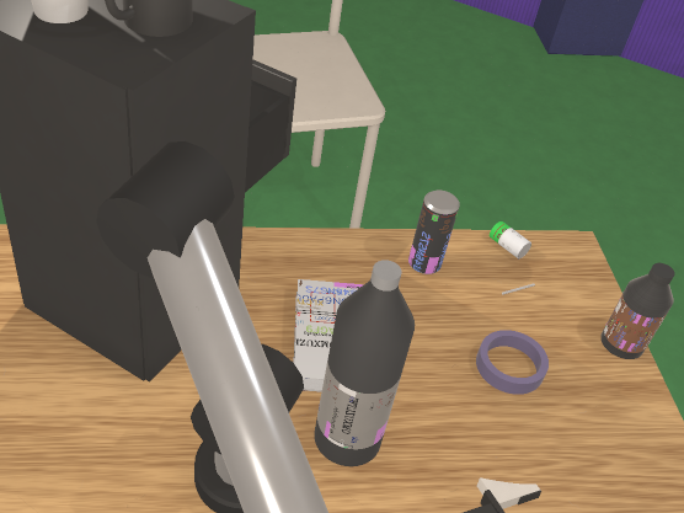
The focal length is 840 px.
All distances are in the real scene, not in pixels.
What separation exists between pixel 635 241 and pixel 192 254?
2101mm

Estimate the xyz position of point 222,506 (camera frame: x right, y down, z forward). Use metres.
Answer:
(-0.140, 0.293, 0.972)

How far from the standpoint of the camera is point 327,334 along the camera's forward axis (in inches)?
46.48

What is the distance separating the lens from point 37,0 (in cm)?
85.1

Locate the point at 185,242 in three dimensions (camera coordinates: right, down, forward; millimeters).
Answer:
(-139, -12, 738)

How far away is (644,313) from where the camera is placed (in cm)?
119.3

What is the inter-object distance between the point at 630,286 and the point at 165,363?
2.156ft

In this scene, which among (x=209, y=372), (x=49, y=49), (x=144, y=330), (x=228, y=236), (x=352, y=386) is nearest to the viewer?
(x=209, y=372)

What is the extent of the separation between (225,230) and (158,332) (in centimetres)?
16.3

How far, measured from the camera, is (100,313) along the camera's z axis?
42.17 inches

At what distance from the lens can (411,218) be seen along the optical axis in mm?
2531

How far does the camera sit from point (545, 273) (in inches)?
53.93

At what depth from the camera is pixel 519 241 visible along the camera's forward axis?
1369mm

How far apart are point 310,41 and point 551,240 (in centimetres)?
112.1

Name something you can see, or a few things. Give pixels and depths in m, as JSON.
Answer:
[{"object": "bottle", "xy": [364, 368], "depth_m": 0.926}, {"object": "battery", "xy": [509, 240], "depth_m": 1.375}]

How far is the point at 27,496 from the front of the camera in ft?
3.19

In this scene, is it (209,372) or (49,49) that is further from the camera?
(49,49)

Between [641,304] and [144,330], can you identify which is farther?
[641,304]
